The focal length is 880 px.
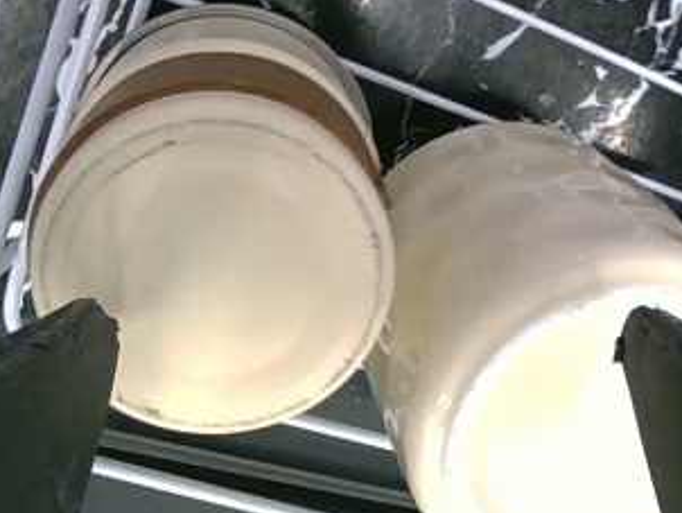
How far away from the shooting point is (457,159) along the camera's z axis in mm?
214

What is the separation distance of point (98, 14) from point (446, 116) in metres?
0.101

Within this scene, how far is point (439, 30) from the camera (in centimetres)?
24.8

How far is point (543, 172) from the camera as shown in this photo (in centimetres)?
19.9

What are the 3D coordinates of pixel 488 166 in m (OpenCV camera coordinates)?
(0.035, -0.022, 0.207)

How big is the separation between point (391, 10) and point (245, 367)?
0.411ft

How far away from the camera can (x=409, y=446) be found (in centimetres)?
18.0

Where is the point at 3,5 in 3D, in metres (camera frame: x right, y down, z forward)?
(-0.087, -0.065, 0.229)

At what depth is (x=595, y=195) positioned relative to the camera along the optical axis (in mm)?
187

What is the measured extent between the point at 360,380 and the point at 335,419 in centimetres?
1.6

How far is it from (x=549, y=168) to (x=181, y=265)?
0.093 meters

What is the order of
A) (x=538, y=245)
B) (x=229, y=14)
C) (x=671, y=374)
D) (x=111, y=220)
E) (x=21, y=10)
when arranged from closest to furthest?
1. (x=671, y=374)
2. (x=111, y=220)
3. (x=538, y=245)
4. (x=229, y=14)
5. (x=21, y=10)

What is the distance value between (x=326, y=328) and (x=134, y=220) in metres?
0.039

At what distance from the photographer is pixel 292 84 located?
16.5 centimetres

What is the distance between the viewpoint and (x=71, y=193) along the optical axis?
147 millimetres

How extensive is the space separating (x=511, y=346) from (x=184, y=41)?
0.298 feet

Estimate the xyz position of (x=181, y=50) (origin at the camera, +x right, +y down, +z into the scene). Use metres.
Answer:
(-0.032, -0.041, 0.177)

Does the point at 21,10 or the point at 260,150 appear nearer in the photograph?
the point at 260,150

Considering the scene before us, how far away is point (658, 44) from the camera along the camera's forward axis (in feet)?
0.848

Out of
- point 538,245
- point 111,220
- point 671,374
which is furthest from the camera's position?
point 538,245

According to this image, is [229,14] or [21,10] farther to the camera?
[21,10]

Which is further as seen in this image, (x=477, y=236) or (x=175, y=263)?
(x=477, y=236)

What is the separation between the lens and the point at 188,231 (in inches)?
5.89
